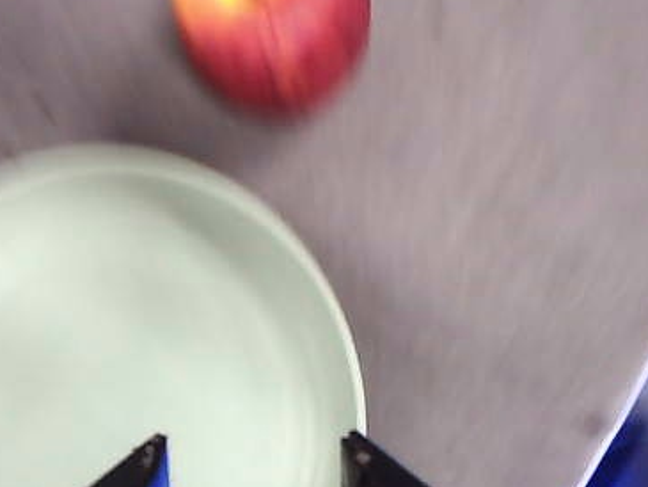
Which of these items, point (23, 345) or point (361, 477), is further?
point (23, 345)

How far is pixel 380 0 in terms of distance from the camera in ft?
1.04

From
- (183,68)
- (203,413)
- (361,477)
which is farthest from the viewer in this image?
(183,68)

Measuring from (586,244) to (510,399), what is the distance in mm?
61

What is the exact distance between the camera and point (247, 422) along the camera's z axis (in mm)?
284

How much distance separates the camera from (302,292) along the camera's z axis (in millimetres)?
282

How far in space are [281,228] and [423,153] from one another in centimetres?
6.4

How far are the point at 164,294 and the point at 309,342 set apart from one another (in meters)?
0.06

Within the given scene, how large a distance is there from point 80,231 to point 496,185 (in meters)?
0.15

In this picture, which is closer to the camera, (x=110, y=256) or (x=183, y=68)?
(x=110, y=256)

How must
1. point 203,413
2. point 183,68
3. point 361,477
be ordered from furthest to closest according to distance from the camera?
1. point 183,68
2. point 203,413
3. point 361,477

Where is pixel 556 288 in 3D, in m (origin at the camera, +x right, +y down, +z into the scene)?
(0.081, 0.016, 0.292)

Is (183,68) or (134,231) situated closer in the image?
(134,231)

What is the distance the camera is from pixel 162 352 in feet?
0.95

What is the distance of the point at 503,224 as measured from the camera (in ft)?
0.98

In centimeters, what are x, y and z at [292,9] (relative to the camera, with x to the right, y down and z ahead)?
(-1.0, -7.2, 25.4)

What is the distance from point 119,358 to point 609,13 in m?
0.22

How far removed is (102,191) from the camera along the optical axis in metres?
0.29

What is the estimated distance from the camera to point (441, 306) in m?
0.29

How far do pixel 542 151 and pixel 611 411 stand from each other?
0.309 feet

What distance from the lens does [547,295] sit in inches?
11.47

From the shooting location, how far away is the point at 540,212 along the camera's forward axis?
297 millimetres

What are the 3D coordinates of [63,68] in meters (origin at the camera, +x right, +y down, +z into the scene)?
(-0.105, -0.071, 0.324)
